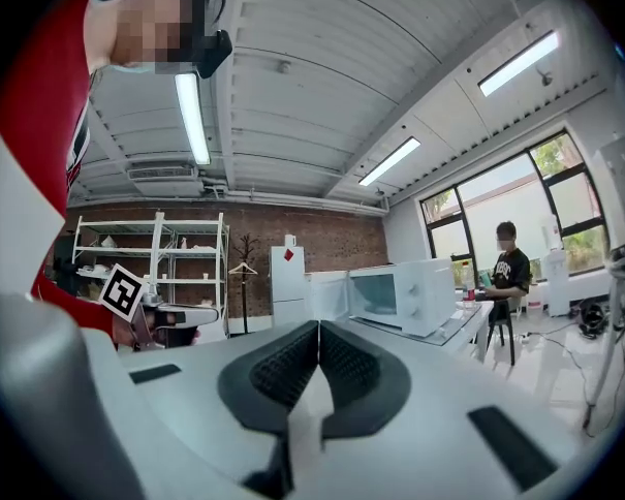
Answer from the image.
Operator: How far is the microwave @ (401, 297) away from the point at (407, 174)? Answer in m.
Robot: 3.20 m
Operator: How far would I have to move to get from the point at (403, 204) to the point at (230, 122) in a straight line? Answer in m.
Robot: 3.78 m
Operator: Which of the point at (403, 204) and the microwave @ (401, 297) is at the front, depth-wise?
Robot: the microwave @ (401, 297)
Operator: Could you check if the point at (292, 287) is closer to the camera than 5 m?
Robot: yes
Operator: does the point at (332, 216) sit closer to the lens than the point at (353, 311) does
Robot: no
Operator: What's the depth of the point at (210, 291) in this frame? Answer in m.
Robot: 2.41 m
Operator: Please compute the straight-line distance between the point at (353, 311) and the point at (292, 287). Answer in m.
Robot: 1.62 m
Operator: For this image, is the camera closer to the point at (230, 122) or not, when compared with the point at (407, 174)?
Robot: yes
